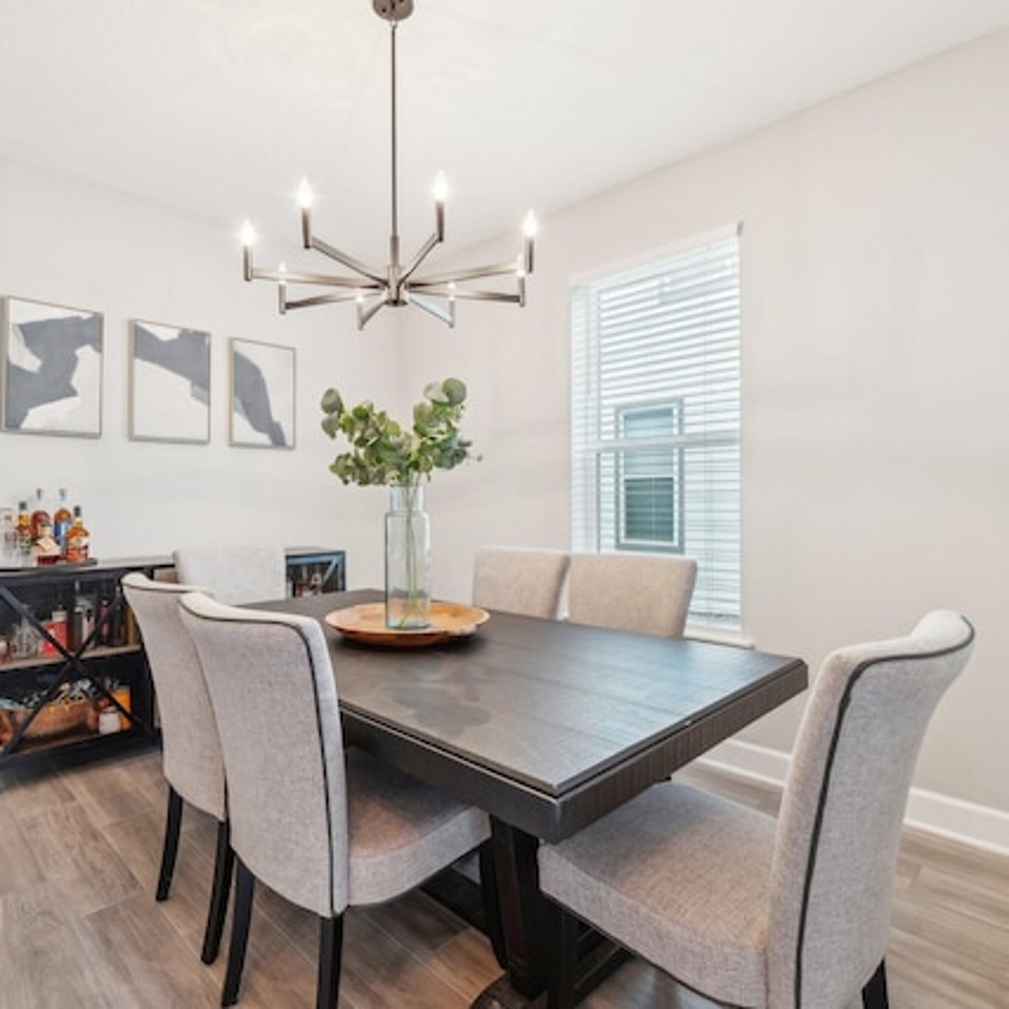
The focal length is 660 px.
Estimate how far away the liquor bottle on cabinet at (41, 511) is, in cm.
277.7
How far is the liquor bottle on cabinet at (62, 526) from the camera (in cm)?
283.4
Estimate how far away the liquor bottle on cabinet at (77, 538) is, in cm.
284.6
